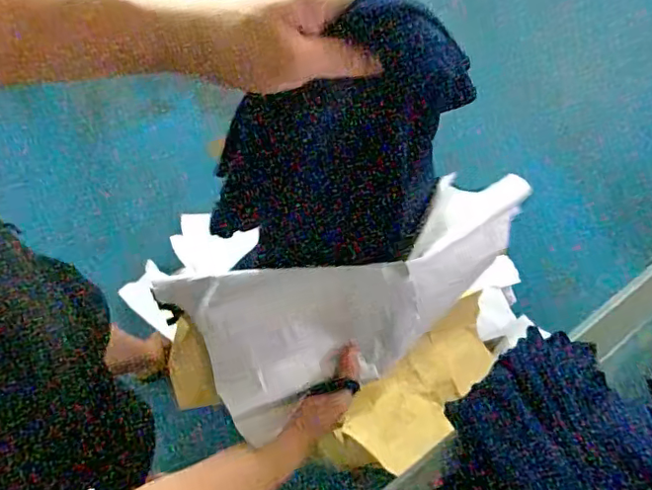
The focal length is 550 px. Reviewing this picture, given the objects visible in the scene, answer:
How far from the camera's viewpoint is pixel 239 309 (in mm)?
535

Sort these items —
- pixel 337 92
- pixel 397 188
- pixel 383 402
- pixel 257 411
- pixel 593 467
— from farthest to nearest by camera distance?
pixel 383 402 > pixel 593 467 > pixel 257 411 > pixel 397 188 > pixel 337 92

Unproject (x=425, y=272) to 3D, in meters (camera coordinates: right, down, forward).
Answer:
(0.097, 0.027, 0.543)

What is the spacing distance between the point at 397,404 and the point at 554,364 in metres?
0.43

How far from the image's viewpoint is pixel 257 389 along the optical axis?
54.7 cm

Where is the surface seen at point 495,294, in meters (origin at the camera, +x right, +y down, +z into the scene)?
(0.384, 0.113, 1.255)

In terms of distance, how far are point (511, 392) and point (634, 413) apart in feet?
0.44

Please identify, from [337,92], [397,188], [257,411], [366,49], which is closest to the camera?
[366,49]

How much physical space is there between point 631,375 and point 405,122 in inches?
17.26

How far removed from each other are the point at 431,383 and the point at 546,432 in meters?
0.44

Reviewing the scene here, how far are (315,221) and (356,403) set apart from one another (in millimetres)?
614

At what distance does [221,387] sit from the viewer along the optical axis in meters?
0.54

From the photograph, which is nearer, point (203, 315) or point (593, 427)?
point (203, 315)

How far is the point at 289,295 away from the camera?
53.6cm

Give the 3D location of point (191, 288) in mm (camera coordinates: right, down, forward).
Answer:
(-129, 42, 531)

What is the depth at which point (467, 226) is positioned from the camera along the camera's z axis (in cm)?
56.5

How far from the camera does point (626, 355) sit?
657mm

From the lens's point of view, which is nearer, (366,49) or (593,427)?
(366,49)

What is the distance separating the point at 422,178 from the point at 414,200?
2.2cm

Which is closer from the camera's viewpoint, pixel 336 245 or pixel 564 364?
pixel 336 245

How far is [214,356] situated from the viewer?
536mm

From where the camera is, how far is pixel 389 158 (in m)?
0.47

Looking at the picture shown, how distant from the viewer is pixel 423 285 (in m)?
0.55
